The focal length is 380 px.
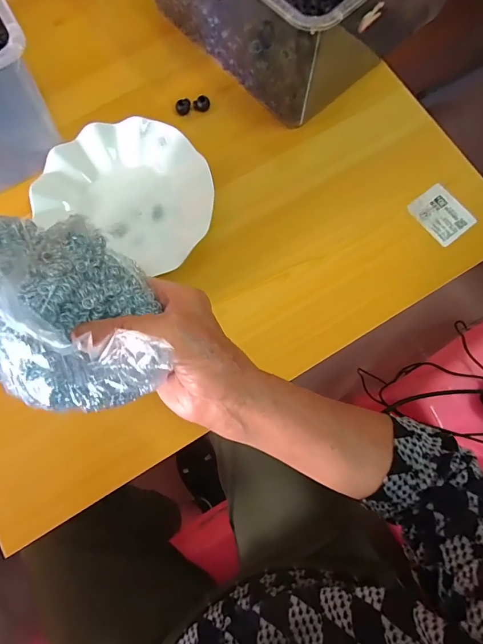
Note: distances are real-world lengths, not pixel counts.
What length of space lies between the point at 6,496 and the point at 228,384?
266 millimetres

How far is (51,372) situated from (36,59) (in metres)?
0.444

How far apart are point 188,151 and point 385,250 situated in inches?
9.17

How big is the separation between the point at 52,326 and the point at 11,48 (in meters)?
0.233

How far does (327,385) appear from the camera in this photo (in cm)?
83.9

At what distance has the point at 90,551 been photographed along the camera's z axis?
0.465 meters

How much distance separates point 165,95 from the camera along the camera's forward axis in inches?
18.03

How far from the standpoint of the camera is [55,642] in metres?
0.417

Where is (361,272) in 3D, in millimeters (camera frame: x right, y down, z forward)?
(124, -51, 394)

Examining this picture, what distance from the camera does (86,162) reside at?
0.420 m

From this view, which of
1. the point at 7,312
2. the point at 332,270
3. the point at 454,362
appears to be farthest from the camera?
the point at 454,362

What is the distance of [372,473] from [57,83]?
549mm

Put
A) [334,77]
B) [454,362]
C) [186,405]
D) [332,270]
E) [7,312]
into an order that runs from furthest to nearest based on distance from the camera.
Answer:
[454,362] → [334,77] → [332,270] → [186,405] → [7,312]

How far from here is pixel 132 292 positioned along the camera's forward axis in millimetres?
263

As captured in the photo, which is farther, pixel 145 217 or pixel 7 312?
pixel 145 217

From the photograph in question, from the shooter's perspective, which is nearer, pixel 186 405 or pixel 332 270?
pixel 186 405

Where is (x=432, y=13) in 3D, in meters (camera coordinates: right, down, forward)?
(0.228, -0.369, 0.458)

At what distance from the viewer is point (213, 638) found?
0.339 m

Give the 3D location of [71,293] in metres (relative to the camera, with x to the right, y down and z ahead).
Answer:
(-0.107, -0.018, 0.241)

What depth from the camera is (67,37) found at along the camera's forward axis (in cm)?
47.5

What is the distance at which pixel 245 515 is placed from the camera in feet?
1.470

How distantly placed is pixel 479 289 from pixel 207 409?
84.7 cm

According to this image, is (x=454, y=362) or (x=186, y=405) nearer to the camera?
(x=186, y=405)
